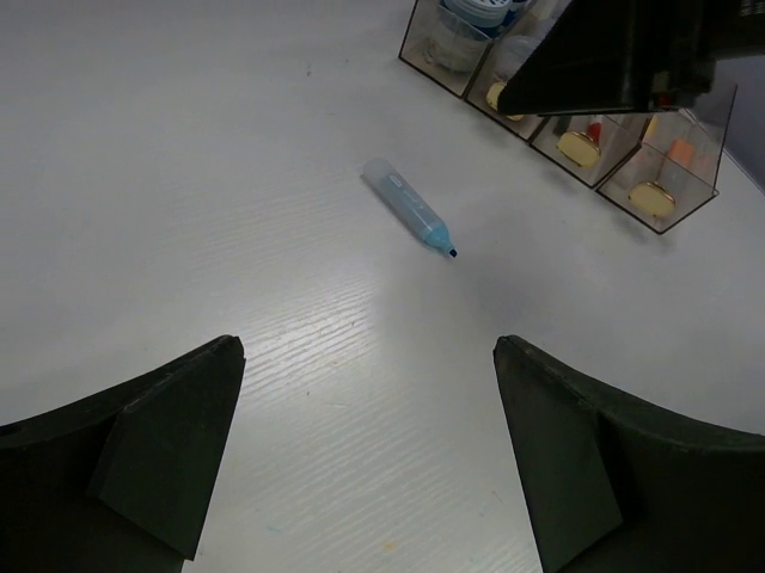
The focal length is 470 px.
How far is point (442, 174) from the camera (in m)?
0.408
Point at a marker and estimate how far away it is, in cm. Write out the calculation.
Location: (402, 199)
Edges: (367, 161), (455, 256)
Size in the image = sqrt((455 - 367)**2 + (256 - 161)**2) = 129 px
Real size ~ 10.6 cm
Depth = focal length * real size / size in the image = 470 * 10.6 / 129 = 38.6 cm
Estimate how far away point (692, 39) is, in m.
0.208
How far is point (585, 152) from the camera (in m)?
0.420
